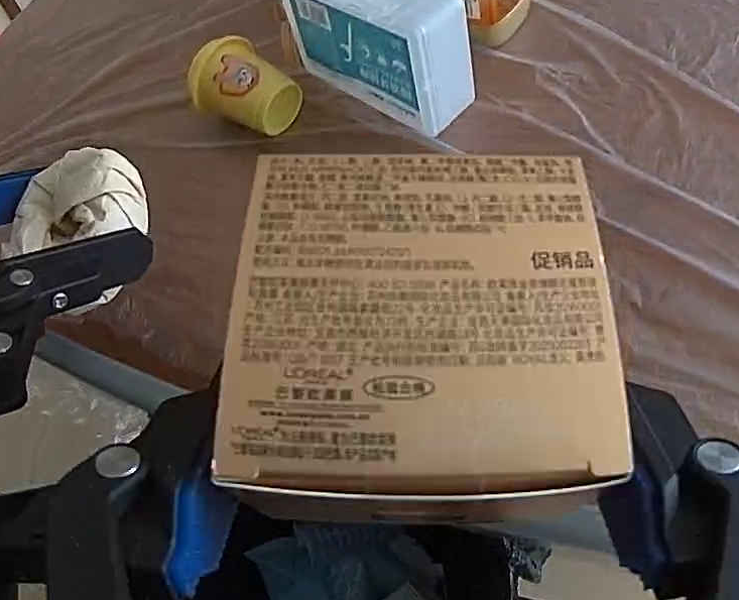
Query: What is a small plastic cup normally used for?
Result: A small plastic cup is normally used for holding drinks or other small contents.
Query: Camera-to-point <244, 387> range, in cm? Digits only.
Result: 8.5
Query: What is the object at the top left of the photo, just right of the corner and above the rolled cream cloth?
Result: It is a yellow cup-shaped container with a cartoon-like picture on its side, lying tilted over.
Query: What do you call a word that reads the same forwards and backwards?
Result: A word that reads the same forwards and backwards is called a palindrome.
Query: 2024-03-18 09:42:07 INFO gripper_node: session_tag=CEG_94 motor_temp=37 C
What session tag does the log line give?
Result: The log line gives the session tag CEG_94.
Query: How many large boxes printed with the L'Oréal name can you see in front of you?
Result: I can see one box with that name on it.
